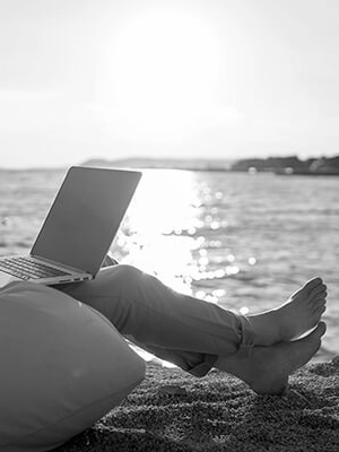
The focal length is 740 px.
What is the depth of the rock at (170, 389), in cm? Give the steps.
Opposite edges: (157, 390), (186, 390)
Actual span ≈ 13.1 cm
Apparent span = 186 − 157 = 29 px
Depth = focal length × actual span / apparent span = 740 × 13.1 / 29 = 334.3 cm
